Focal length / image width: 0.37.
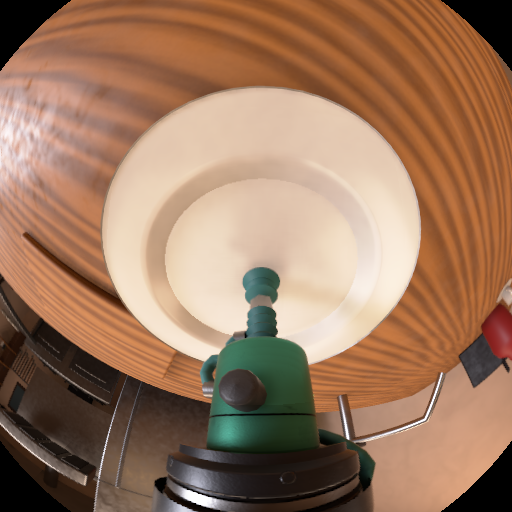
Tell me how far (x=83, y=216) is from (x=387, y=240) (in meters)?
0.336

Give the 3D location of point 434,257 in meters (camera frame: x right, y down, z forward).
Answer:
(0.293, 0.002, 0.215)

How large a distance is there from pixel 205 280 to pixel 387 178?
125 mm

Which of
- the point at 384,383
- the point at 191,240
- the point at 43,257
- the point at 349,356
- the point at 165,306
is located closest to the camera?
the point at 191,240

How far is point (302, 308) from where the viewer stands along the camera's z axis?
13.8 centimetres

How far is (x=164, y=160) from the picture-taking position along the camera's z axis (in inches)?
2.89

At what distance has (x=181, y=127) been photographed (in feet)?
0.214

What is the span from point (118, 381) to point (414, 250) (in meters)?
3.233

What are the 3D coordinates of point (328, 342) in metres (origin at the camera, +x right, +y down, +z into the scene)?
(0.064, 0.076, 0.147)

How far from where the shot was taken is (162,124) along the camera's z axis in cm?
6.3

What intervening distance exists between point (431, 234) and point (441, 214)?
3.5 cm

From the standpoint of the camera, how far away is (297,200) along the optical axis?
9.5 cm

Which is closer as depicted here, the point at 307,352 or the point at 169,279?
the point at 169,279

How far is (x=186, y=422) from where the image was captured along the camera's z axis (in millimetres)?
1249

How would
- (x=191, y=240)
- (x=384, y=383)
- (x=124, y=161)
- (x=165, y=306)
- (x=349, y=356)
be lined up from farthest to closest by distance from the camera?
(x=384, y=383), (x=349, y=356), (x=165, y=306), (x=191, y=240), (x=124, y=161)

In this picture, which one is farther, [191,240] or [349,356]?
[349,356]

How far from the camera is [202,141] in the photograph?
0.230ft

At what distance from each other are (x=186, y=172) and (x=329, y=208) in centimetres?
7.6

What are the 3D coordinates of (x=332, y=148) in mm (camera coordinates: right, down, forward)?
(34, -48, 71)

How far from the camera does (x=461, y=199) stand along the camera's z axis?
0.519 feet

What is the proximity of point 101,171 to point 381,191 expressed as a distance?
0.267 metres

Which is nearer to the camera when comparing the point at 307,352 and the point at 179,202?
the point at 179,202

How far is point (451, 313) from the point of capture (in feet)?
1.023
